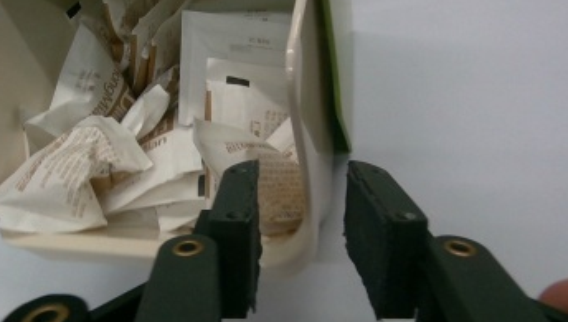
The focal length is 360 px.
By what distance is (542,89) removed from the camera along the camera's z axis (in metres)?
0.205

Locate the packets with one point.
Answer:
(81, 169)

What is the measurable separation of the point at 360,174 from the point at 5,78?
151 millimetres

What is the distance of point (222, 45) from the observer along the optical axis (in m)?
0.174

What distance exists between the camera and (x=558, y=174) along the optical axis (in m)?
0.174

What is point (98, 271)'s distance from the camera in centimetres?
19.4

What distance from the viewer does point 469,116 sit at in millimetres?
204

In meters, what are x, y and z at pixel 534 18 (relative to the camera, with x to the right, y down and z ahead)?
(0.163, -0.093, 0.240)

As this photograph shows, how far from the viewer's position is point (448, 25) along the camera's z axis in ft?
0.833

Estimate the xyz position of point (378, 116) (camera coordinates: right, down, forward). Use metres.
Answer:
(0.057, -0.027, 0.218)

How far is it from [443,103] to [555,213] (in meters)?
0.082

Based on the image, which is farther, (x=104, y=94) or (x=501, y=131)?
(x=501, y=131)

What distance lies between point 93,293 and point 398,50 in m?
0.240

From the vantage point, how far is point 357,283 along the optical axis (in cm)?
16.2

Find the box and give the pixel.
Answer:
[306, 127]

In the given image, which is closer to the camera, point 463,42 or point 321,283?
point 321,283

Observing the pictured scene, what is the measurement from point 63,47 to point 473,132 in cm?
21.6

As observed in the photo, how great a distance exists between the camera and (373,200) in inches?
3.27

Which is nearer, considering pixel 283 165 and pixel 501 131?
pixel 283 165
